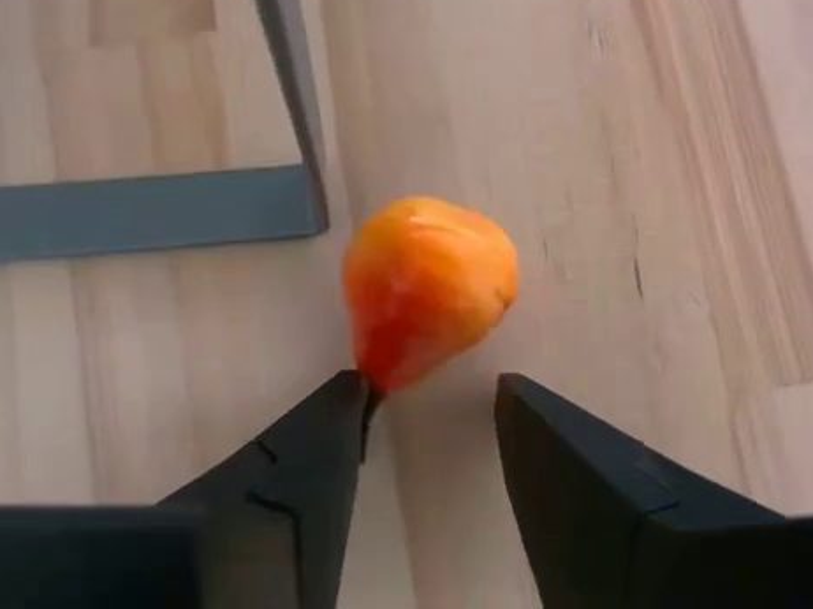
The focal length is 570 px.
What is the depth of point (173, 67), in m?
0.118
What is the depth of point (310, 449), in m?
0.072
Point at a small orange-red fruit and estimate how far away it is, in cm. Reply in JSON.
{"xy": [426, 284], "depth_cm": 9.4}
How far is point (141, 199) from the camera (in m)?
0.114
